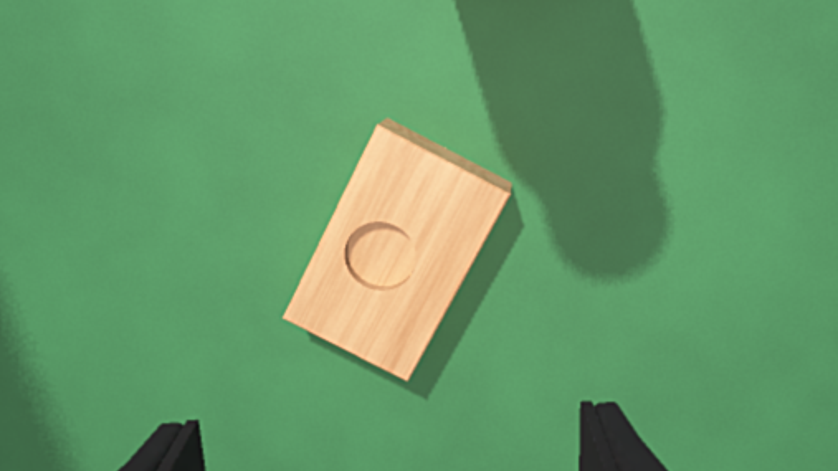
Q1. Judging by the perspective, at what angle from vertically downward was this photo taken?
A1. 19°

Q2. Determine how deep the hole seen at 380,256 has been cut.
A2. 3 mm

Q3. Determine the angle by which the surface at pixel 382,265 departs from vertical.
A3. 90°

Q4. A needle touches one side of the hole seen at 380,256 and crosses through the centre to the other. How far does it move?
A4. 19 mm

